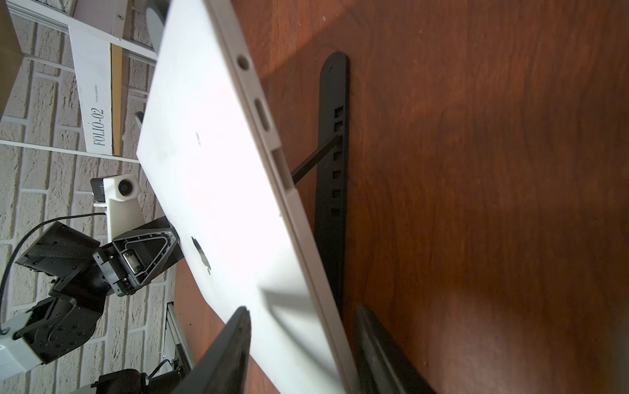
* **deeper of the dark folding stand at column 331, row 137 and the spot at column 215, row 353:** The dark folding stand at column 331, row 137
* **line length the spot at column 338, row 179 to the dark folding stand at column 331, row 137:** 3 centimetres
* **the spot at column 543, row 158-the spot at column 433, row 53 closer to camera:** The spot at column 543, row 158
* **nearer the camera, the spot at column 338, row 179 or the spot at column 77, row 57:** The spot at column 338, row 179
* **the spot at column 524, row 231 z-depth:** 9 centimetres
